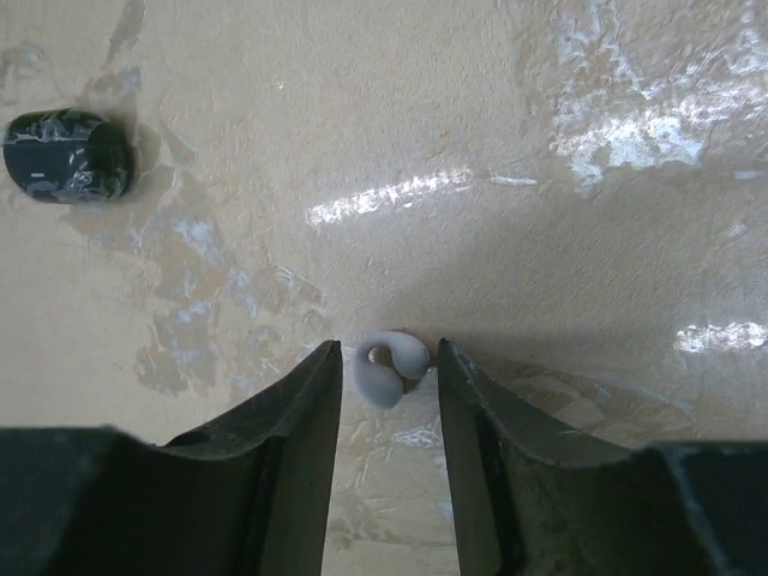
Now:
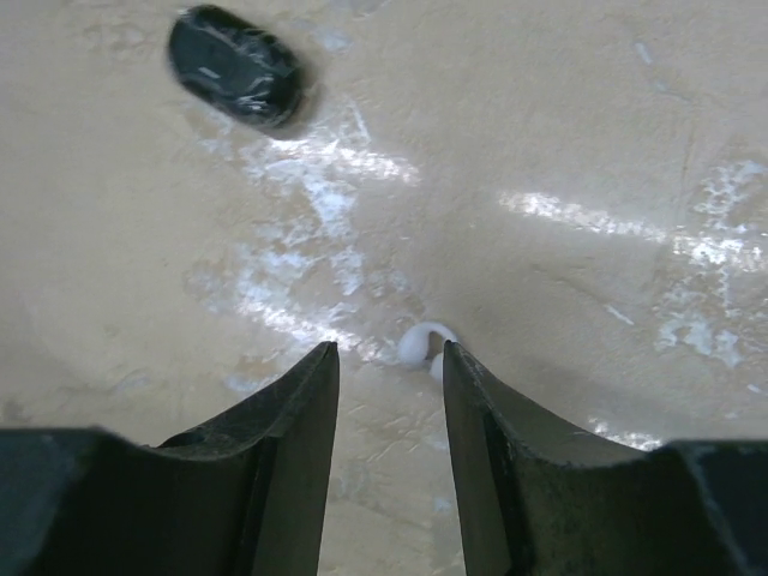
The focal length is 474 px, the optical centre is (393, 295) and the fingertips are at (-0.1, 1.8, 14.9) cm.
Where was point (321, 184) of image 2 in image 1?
[183, 220]
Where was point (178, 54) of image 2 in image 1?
[15, 174]
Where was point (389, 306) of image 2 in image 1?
[290, 309]
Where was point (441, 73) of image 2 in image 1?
[214, 43]
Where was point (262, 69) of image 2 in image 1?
[66, 143]
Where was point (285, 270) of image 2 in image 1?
[198, 322]
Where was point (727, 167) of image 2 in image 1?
out of view
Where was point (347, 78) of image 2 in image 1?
[154, 106]
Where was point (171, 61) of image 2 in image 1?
[16, 184]
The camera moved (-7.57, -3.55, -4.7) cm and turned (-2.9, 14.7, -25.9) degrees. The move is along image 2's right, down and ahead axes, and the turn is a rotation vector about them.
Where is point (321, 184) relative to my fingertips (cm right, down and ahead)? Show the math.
Match in image 1: (183, 220)
Lens distortion: small
Without the rotation = (183, 220) rotated by (2.9, -14.7, 25.9) degrees = (88, 53)
Disparity in x = 88 - 321 = -233 px
Pixels from centre = 88 - 393 = -305 px
Depth = (focal length * move right - pixels from centre * move ahead) / disparity = (474 * (-7.57) - (-305) * (-4.7)) / (-233) = (-3588.18 - 1433.5) / (-233) = -5021.68 / (-233) = 21.6 cm
Right of the camera = (x - centre x) * depth / focal length = (321 - 393) * 21.6 / 474 = -3.3 cm
Down from the camera = (y - centre y) * depth / focal length = (184 - 295) * 21.6 / 474 = -5.1 cm
From the fingertips = (right, down, depth) - fingertips = (-3.3, -5.1, 21.6) - (-0.1, 1.8, 14.9) = (-3.2, -6.9, 6.7) cm
Between the fingers? no
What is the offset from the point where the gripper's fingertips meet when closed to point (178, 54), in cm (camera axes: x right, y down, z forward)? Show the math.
Match in image 1: (15, 174)
Lens distortion: small
Without the rotation = (15, 174) rotated by (2.9, -14.7, 25.9) degrees = (-112, -123)
Disparity in x = -112 - 178 = -290 px
Pixels from centre = -112 - 393 = -505 px
Depth = (focal length * move right - pixels from centre * move ahead) / disparity = (474 * (-7.57) - (-505) * (-4.7)) / (-290) = (-3588.18 - 2373.5) / (-290) = -5961.68 / (-290) = 20.6 cm
Right of the camera: about -9.5 cm
Down from the camera: about -10.6 cm
From the fingertips = (right, down, depth) - fingertips = (-9.5, -10.6, 20.6) - (-0.1, 1.8, 14.9) = (-9.4, -12.4, 5.7) cm
Between the fingers? no
